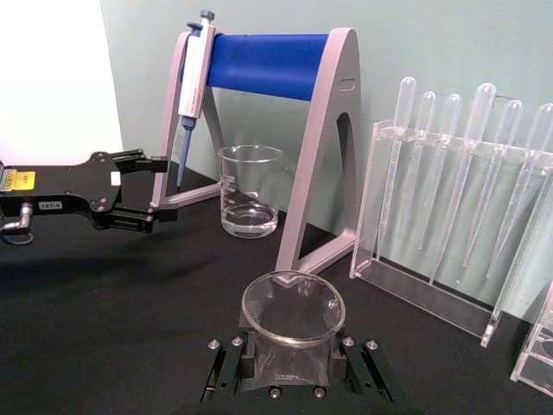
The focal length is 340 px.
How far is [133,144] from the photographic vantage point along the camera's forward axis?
0.966 m

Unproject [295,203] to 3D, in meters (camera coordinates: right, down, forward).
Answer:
(0.022, -0.004, 0.364)

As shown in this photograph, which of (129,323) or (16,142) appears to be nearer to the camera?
(129,323)

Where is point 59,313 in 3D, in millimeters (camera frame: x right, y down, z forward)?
(-215, 105, 336)

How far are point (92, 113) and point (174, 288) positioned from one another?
0.769 m

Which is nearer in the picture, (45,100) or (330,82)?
(330,82)

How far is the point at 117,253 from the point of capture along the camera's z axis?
0.435 meters

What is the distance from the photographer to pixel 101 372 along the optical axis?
0.278 meters

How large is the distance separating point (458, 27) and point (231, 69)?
25.5 centimetres

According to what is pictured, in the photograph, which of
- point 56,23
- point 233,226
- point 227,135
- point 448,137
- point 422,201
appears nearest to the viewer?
point 448,137

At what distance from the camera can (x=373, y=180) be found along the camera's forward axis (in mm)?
368

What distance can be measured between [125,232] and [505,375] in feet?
1.539

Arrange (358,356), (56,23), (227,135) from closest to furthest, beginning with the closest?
1. (358,356)
2. (227,135)
3. (56,23)

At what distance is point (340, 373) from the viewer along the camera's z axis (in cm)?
13.9

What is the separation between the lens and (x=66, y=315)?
0.334 m

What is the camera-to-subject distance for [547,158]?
0.882 feet

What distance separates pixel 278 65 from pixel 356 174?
0.512 feet

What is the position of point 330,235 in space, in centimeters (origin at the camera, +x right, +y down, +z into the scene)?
(8.4, 4.2, 51.2)

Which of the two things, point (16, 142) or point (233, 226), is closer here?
point (233, 226)

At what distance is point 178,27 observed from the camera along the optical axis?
0.659 metres

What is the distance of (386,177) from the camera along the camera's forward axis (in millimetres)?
372

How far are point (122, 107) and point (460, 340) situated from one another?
0.960 m

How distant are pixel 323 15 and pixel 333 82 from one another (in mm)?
162
